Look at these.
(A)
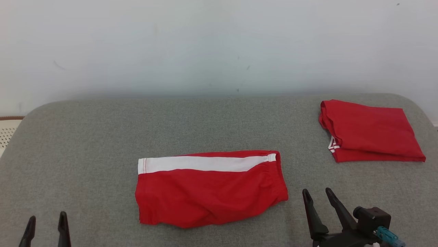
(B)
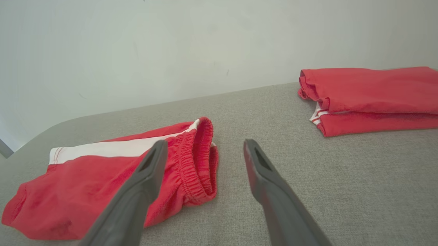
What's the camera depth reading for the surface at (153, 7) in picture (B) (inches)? 19.9 in
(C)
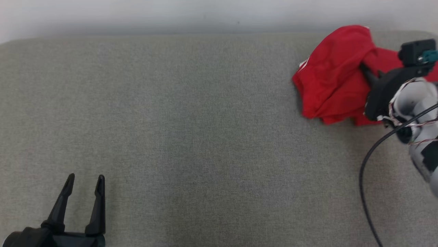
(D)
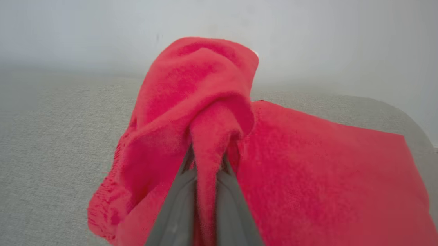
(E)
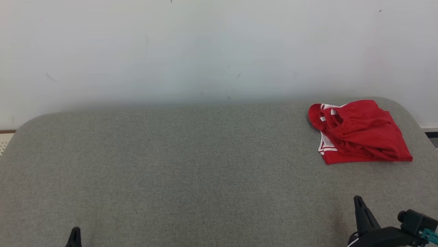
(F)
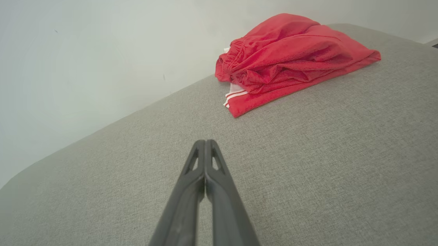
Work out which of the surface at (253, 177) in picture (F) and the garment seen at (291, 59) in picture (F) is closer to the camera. the surface at (253, 177) in picture (F)
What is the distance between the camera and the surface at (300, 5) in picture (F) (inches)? 20.4 in
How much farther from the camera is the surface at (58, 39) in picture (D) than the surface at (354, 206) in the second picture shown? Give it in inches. 8.1 in
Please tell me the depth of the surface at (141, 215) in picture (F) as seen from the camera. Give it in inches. 8.6 in
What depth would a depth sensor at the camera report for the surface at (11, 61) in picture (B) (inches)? 25.9 in
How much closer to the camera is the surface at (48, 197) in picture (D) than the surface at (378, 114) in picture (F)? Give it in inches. 1.6 in
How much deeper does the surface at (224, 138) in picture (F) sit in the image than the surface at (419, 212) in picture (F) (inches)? 4.7 in
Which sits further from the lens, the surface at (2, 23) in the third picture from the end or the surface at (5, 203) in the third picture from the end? the surface at (2, 23) in the third picture from the end
